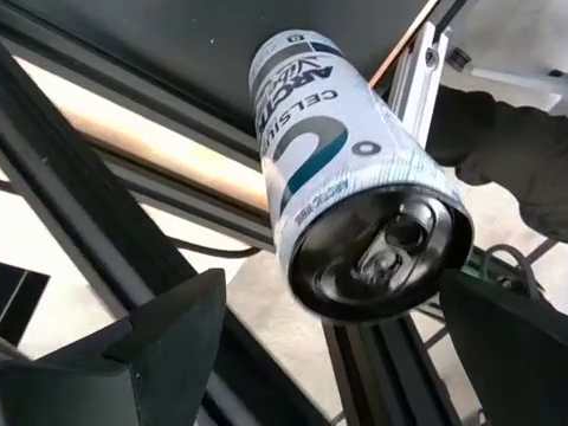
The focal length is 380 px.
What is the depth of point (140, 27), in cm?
20.4
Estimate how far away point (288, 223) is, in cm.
10.3
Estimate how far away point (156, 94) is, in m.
0.22
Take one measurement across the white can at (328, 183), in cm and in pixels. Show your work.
Actual size ~ 5.0 cm
Edges: (272, 226), (403, 128)
Size in the image = sqrt((403 - 272)**2 + (226 - 128)**2) = 164 px
